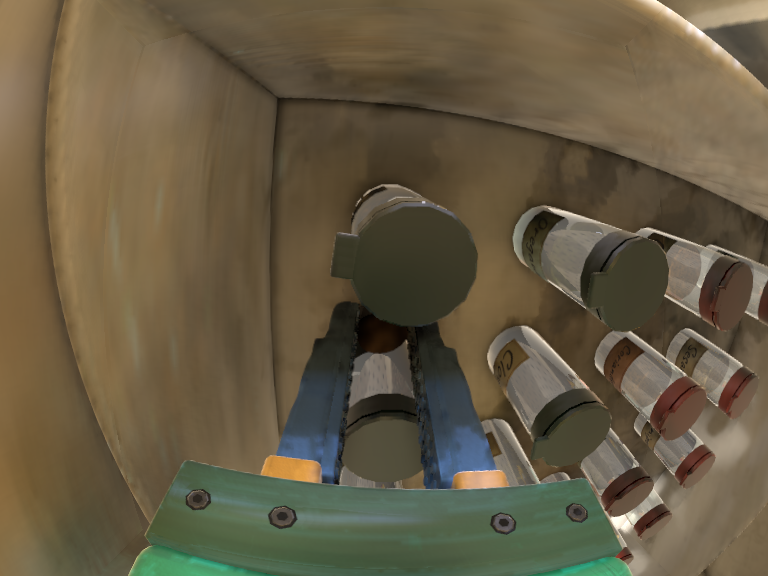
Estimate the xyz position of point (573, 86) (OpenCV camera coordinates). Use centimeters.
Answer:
(5.6, -6.0, 8.4)

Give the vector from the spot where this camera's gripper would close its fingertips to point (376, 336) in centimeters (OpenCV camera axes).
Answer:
(-0.3, 0.5, -1.5)

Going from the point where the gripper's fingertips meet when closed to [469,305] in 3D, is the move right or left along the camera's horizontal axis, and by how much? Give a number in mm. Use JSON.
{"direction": "right", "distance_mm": 53}

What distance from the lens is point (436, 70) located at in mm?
99

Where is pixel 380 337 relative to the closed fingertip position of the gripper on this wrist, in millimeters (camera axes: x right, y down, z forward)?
(-1, 6, -15)

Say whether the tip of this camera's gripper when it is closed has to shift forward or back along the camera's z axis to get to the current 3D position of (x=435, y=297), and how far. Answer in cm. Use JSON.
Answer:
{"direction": "back", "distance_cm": 5.3}

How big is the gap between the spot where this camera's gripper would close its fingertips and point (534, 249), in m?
0.087

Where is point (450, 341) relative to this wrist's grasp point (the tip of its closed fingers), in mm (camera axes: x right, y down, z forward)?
(43, 19, 57)

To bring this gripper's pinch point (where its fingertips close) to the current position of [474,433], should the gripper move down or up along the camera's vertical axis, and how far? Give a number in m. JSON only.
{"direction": "down", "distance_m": 0.022}

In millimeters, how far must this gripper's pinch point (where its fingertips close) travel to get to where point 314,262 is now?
59

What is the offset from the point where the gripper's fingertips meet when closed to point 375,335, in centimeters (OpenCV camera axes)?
(-0.3, 0.5, -1.5)

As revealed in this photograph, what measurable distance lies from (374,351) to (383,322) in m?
0.014

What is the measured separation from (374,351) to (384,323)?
0.014 m

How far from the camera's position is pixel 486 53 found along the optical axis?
75 mm

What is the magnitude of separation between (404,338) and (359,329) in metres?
0.021

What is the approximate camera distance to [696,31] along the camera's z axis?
34 mm

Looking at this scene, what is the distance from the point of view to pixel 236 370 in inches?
5.50

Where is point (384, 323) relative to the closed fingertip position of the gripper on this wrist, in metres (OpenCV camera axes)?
(0.000, 0.000, -0.014)

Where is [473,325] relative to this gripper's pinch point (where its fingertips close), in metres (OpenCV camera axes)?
(0.057, 0.008, 0.054)

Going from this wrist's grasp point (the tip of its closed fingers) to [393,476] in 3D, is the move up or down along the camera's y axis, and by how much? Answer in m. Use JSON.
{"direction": "down", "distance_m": 0.068}
